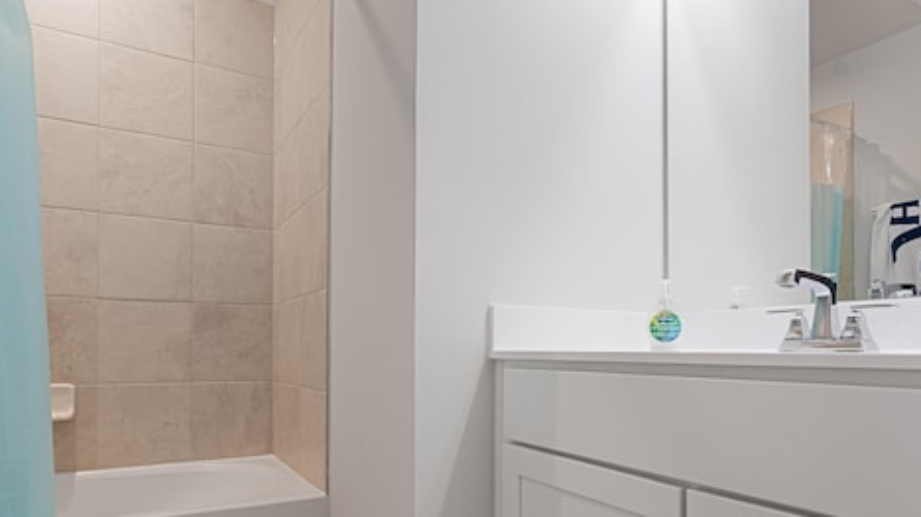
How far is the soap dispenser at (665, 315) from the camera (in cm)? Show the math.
Opposite edges: (665, 279), (665, 344)
Actual size ≈ 16.2 cm
Size in pixels = 344 - 279 = 65 px
Focal length ≈ 610 px
Depth = focal length * actual size / size in pixels = 610 * 16.2 / 65 = 152.0 cm
